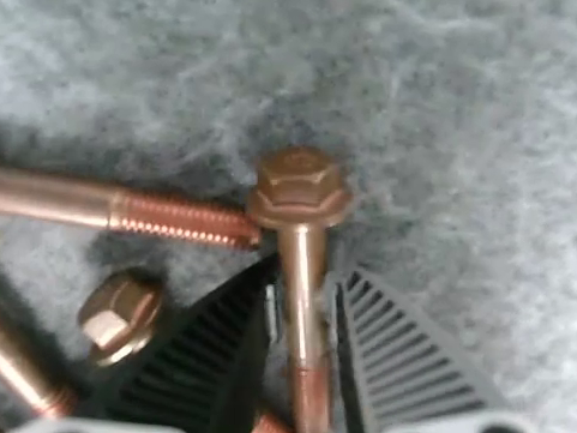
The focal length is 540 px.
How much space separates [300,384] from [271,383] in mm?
12

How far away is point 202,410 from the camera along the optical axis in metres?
0.09

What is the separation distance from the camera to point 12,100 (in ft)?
0.33

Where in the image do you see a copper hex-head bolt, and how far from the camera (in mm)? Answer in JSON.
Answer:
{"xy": [300, 192], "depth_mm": 98}

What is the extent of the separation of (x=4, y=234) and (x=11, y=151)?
0.062ft

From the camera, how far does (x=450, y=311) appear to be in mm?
124

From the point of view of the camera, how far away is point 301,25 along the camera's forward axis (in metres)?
0.10

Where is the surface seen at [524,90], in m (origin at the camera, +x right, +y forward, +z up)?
(0.045, 0.101, 0.024)

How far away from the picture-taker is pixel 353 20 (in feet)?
0.31

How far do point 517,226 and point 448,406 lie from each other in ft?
0.16

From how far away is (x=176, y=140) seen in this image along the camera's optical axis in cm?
10.6

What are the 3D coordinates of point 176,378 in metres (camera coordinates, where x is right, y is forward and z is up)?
(-0.019, 0.094, -0.027)

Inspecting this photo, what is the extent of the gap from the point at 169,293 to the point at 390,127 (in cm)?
6.0

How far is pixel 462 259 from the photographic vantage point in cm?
11.8

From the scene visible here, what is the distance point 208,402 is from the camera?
0.297 feet
